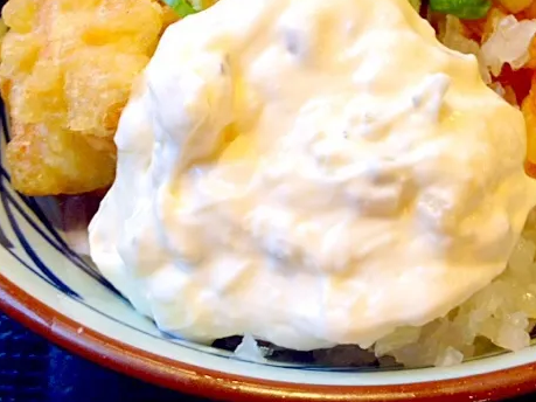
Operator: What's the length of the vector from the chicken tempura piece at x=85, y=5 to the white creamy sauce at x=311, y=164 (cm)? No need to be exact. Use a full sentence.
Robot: The vector from the chicken tempura piece at x=85, y=5 to the white creamy sauce at x=311, y=164 has a length of 6 centimeters.
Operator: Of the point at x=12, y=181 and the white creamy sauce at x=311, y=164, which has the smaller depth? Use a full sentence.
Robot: Of the point at x=12, y=181 and the white creamy sauce at x=311, y=164, nearest the camera position is the white creamy sauce at x=311, y=164.
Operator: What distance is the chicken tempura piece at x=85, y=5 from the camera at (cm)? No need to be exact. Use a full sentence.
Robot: The camera depth at the chicken tempura piece at x=85, y=5 is 25 centimeters.
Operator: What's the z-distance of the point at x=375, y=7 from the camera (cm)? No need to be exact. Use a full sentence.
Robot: Relative to the camera, the point at x=375, y=7 sits at a depth of 23 centimeters.
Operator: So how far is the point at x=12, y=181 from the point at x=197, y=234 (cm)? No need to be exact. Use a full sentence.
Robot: The Euclidean distance from the point at x=12, y=181 to the point at x=197, y=234 measures 5 centimeters.
